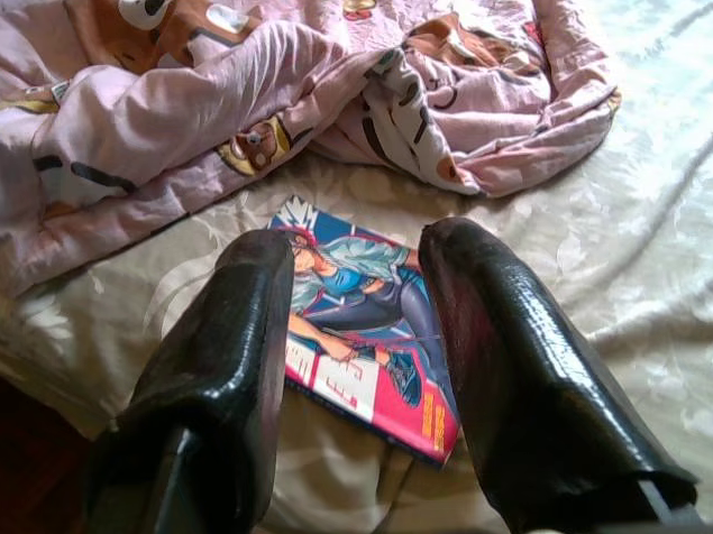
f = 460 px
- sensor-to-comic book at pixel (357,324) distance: 34.6 centimeters.
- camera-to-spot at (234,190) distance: 42.8 centimeters.
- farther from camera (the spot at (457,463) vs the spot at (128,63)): The spot at (128,63).
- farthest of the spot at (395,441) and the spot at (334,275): The spot at (334,275).
